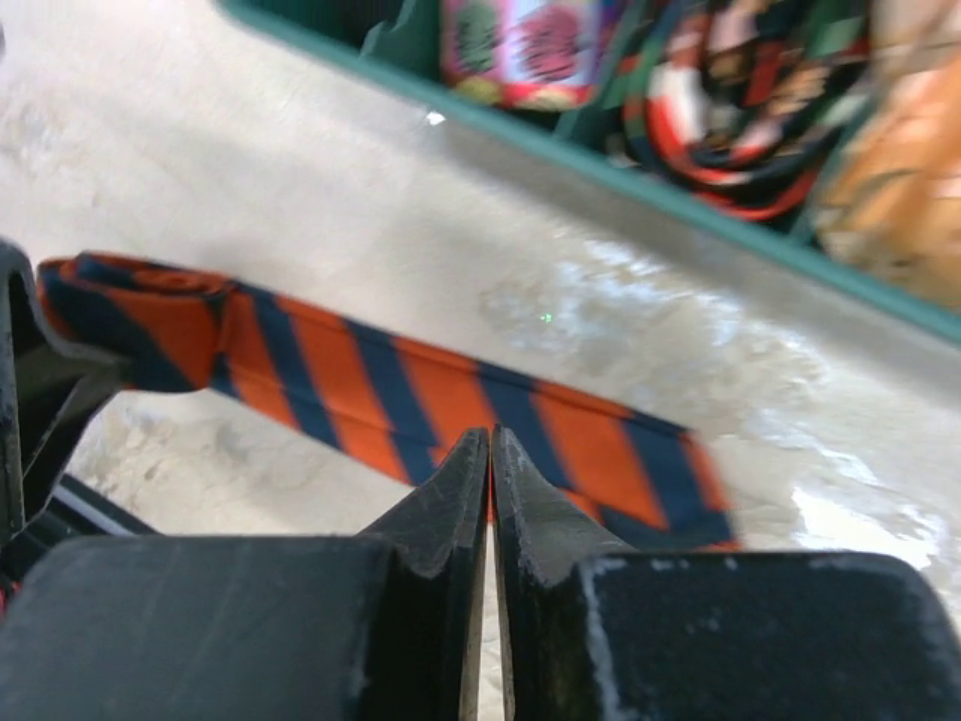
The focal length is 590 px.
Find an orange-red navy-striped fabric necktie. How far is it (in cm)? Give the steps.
Position in the image: (388, 398)
Edge pixels: (366, 463), (406, 340)
Size in the image = sqrt((406 - 366)^2 + (463 - 340)^2) = 129 px
Actual size ≈ 5.9 cm
Depth = focal length * actual size / size in the image = 590 * 5.9 / 129 = 27.0 cm
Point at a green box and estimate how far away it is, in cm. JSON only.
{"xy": [395, 56], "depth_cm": 16.2}
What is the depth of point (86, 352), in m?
0.196
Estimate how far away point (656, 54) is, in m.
0.147
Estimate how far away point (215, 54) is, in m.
0.265
